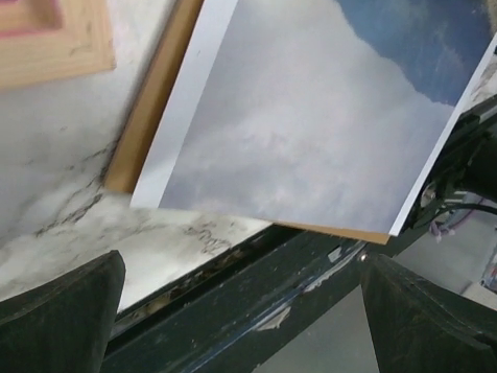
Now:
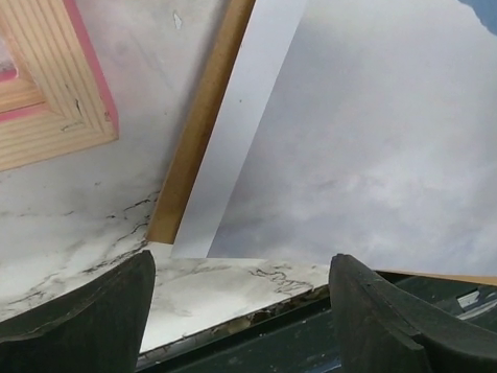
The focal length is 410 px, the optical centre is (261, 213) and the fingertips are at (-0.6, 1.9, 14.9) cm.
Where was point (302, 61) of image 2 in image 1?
[240, 28]
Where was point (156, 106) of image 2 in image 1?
[123, 55]
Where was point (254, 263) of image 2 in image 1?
[188, 220]
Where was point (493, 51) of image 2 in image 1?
[350, 40]
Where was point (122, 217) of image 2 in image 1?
[80, 169]
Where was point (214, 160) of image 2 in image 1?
[172, 111]
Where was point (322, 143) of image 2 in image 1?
[248, 101]
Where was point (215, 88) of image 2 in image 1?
[177, 42]
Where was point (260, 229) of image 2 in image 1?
[200, 180]
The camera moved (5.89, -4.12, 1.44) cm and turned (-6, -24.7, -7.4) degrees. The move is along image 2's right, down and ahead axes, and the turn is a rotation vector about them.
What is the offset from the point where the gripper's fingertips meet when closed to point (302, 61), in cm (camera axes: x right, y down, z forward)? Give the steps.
Same point in image 1: (240, 28)
Lens distortion: small
Without the rotation = (240, 28) rotated by (6, 24.7, 7.4) degrees = (461, -36)
Shift in x = 461 - 302 = 159 px
Pixels from centre = 461 - 261 = 200 px
Depth = (focal length · move right - pixels from centre · move ahead) / shift = (410 · 5.89 - 200 · 1.44) / 159 = (2414.9 - 288) / 159 = 2126.9 / 159 = 13.4 cm
Right of the camera = (x - centre x) · depth / focal length = (302 - 261) · 13.4 / 410 = 1.3 cm
Down from the camera = (y - centre y) · depth / focal length = (61 - 213) · 13.4 / 410 = -5.0 cm
Offset = (right, down, depth) - fingertips = (1.3, -5.0, 13.4) - (-0.6, 1.9, 14.9) = (1.9, -6.9, -1.5) cm
Between the fingers? no
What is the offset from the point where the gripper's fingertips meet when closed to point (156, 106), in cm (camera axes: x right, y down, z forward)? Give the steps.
Same point in image 1: (123, 55)
Lens distortion: small
Without the rotation = (123, 55) rotated by (6, 24.7, 7.4) degrees = (327, 5)
Shift in x = 327 - 156 = 171 px
Pixels from centre = 327 - 261 = 66 px
Depth = (focal length · move right - pixels from centre · move ahead) / shift = (410 · 5.89 - 66 · 1.44) / 171 = (2414.9 - 95.04) / 171 = 2319.86 / 171 = 13.6 cm
Right of the camera = (x - centre x) · depth / focal length = (156 - 261) · 13.6 / 410 = -3.5 cm
Down from the camera = (y - centre y) · depth / focal length = (106 - 213) · 13.6 / 410 = -3.5 cm
Offset = (right, down, depth) - fingertips = (-3.5, -3.5, 13.6) - (-0.6, 1.9, 14.9) = (-2.9, -5.4, -1.3) cm
Between the fingers? no
